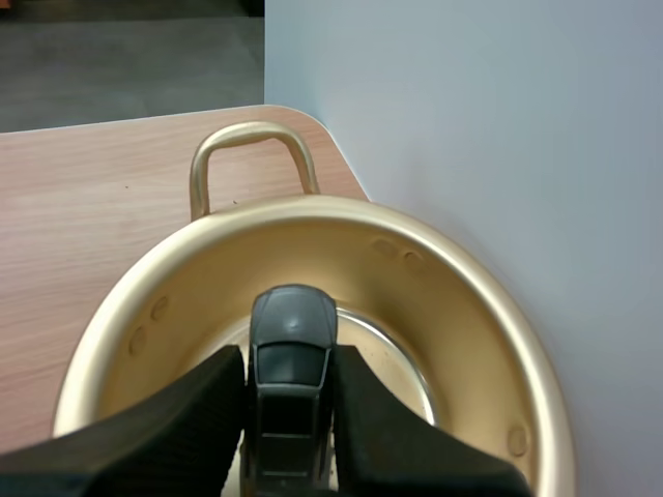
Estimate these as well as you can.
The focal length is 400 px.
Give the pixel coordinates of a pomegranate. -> No pomegranate in view, so I can't say.
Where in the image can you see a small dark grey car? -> column 290, row 383
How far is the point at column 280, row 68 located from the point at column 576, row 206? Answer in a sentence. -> I'd say 314 mm.
